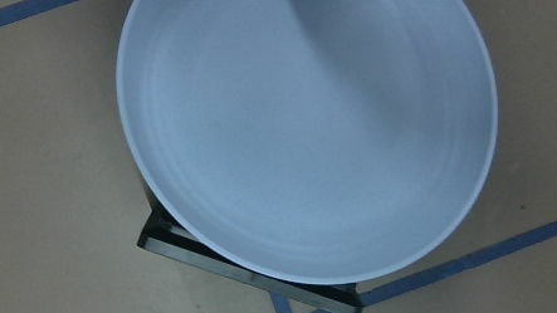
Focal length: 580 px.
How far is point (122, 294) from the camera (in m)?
0.351
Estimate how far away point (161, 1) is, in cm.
29.6
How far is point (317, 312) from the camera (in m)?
0.365
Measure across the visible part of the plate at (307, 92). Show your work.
True span: about 19.7 cm
Edge pixels: (127, 18), (485, 176)
Span in pixels = sqrt((485 - 127)^2 + (176 - 18)^2) = 391 px
